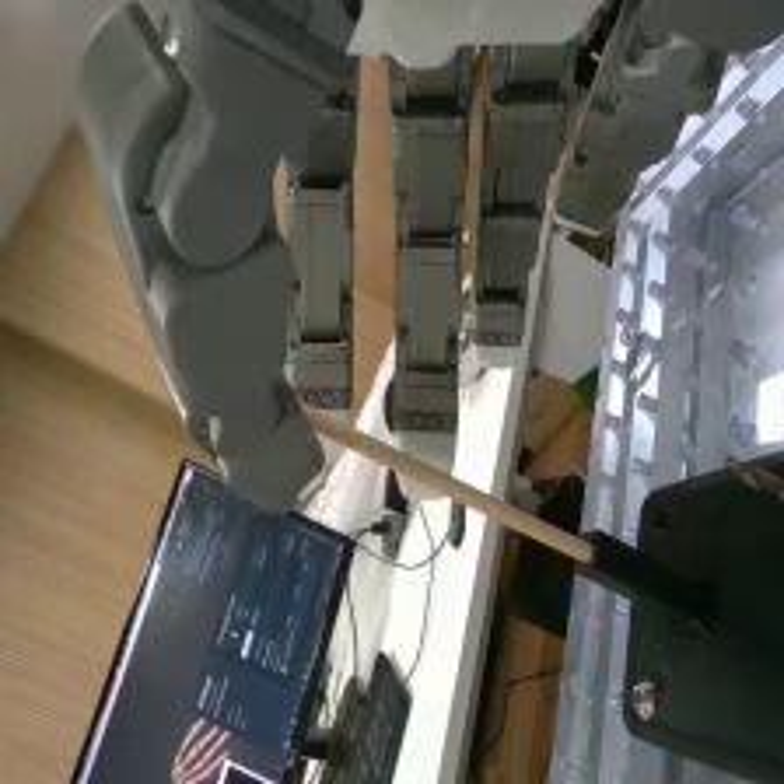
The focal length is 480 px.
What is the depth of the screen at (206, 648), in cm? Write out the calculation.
Physical size ≈ 33.2 cm
Edge pixels: (126, 620), (317, 688)
Size in the image = √((317 − 126)² + (688 − 620)²) = 203 px
Depth = focal length × physical size / size in the image = 480 × 33.2 / 203 = 78.5 cm
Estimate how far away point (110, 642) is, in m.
2.197
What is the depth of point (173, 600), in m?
0.806
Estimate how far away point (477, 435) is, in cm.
64.7
